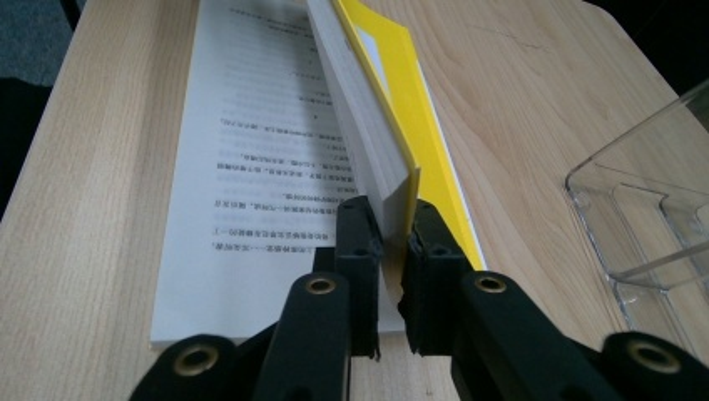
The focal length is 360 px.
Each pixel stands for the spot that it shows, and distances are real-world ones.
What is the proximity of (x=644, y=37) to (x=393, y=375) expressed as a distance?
1527 millimetres

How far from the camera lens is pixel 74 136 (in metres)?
0.157

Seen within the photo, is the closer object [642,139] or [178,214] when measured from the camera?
[178,214]

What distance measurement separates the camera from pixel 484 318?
2.46 inches

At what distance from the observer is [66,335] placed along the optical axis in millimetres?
120

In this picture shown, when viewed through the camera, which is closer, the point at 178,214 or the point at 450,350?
the point at 450,350

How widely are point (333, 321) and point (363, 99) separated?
2.45 inches

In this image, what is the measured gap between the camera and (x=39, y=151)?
0.149 meters

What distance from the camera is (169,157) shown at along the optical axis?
0.167 m

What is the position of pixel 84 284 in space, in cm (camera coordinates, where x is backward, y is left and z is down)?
(-12.9, 9.7, 3.0)

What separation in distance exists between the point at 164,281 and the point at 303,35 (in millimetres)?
183

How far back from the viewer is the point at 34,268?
0.417ft

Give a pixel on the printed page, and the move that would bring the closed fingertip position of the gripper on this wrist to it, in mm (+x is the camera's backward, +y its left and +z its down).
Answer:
(260,159), offset (-72, 56, -30)

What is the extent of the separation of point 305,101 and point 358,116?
0.127 meters

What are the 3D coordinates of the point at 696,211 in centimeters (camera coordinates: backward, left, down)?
(-29.4, -28.0, 0.8)

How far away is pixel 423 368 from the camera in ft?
0.513

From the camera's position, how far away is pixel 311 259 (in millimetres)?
165
